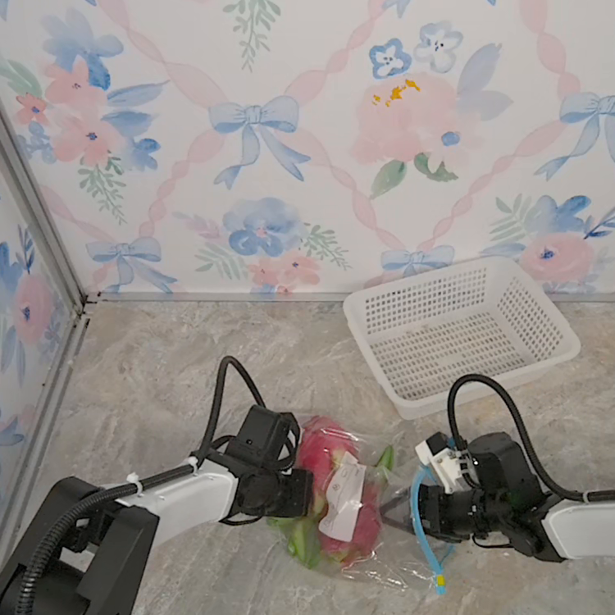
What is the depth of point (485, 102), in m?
0.95
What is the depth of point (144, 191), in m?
1.07
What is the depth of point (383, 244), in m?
1.17
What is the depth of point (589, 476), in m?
0.98
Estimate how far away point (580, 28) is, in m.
0.87
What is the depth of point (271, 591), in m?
0.87
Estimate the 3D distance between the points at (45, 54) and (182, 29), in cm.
20.4
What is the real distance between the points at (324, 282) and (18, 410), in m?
0.61
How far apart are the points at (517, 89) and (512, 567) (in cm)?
71.9
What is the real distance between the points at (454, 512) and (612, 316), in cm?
62.4
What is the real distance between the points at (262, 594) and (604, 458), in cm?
58.6
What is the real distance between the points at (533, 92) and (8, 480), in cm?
105.1
